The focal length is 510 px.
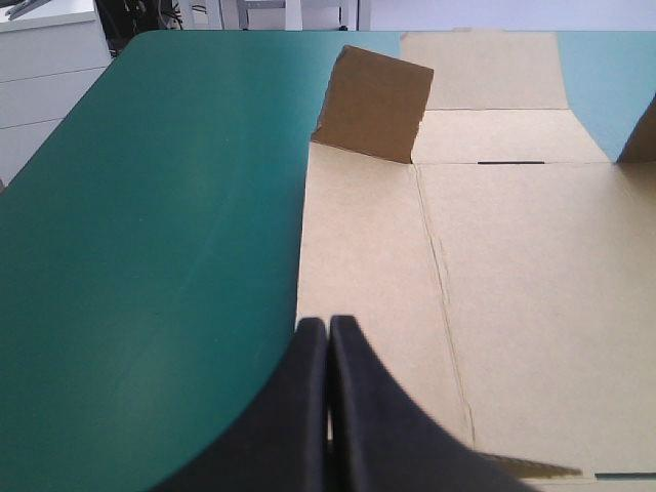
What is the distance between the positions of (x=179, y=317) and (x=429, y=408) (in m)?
0.168

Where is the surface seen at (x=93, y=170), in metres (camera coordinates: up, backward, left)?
(0.046, -0.469, 0.211)

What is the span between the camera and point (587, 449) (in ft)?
0.878

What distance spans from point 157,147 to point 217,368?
0.881ft

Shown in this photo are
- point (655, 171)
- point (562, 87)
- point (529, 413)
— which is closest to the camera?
point (529, 413)

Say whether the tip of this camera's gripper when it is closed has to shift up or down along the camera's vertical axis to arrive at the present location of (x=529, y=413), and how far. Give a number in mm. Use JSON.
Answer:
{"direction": "down", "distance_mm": 75}

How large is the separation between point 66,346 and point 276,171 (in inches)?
8.79

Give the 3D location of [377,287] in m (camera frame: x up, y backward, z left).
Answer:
(-0.047, -0.353, -0.038)

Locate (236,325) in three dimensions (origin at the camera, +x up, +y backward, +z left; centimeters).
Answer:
(-6.8, -33.1, 5.7)

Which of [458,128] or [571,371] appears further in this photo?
[458,128]

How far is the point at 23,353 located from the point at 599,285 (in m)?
0.381

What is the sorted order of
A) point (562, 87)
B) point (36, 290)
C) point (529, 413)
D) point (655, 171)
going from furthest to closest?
point (562, 87)
point (655, 171)
point (36, 290)
point (529, 413)

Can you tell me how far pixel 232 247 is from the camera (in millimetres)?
388

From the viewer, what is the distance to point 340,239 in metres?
0.384

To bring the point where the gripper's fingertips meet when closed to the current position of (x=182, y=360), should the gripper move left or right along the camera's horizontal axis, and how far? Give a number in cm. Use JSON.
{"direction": "left", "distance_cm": 8.8}

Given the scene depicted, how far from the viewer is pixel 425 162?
47.0 cm

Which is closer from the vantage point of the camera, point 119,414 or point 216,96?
point 119,414

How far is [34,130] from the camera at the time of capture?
5.122ft

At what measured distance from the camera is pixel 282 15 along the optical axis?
2564mm

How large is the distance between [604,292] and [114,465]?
0.321m

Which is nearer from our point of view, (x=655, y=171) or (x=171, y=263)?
(x=171, y=263)

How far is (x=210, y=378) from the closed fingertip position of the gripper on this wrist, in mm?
204

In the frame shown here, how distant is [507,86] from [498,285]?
285mm

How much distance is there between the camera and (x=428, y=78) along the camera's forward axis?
426 mm

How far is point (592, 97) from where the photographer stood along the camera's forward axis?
0.563 meters

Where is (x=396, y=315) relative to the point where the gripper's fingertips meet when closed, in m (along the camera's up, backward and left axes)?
(-0.031, -0.213, -0.046)

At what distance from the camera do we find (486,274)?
36.3 centimetres
